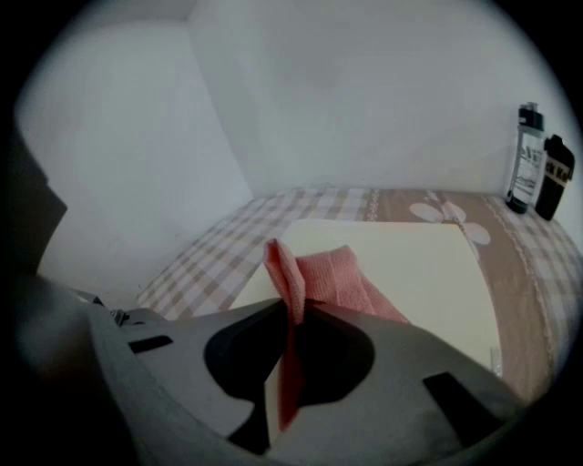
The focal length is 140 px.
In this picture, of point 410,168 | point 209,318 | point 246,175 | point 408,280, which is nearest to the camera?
point 209,318

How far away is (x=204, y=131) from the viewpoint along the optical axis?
1.444 feet

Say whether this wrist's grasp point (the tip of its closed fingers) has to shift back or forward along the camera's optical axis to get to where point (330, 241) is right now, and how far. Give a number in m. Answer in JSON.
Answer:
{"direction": "forward", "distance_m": 0.063}

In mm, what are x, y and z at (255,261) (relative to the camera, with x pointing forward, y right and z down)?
(268, -76, 63)

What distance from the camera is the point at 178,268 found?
1.104 feet

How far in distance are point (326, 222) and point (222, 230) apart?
375 millimetres

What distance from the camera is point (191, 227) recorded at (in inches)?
18.62

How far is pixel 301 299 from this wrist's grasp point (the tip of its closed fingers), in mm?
17

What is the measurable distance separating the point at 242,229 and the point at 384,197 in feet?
1.329

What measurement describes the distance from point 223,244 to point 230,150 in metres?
0.454

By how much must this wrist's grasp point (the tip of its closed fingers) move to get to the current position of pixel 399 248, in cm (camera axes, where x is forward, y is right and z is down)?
(2.1, 12.4, -3.3)

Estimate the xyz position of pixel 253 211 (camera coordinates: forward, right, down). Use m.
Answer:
(0.482, -0.142, -0.069)

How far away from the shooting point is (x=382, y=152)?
302 millimetres

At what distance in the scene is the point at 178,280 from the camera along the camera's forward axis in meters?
0.289

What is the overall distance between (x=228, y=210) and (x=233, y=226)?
0.185 meters

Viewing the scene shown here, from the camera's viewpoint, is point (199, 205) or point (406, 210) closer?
point (406, 210)

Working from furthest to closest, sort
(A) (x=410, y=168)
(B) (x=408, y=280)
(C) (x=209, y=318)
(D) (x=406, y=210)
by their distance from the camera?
1. (A) (x=410, y=168)
2. (D) (x=406, y=210)
3. (B) (x=408, y=280)
4. (C) (x=209, y=318)

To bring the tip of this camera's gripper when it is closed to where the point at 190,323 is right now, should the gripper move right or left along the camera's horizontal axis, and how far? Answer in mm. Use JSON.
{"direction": "left", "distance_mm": 46}

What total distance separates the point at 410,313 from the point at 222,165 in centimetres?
70.3

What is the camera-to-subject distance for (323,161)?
1.316 ft

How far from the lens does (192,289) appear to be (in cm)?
24.9

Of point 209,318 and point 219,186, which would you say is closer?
point 209,318

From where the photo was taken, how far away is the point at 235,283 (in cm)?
23.5

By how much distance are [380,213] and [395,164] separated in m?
0.175

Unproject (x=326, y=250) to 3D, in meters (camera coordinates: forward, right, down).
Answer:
(0.161, 0.040, 0.024)

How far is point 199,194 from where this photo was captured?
1.570 ft

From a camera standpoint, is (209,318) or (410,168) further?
(410,168)
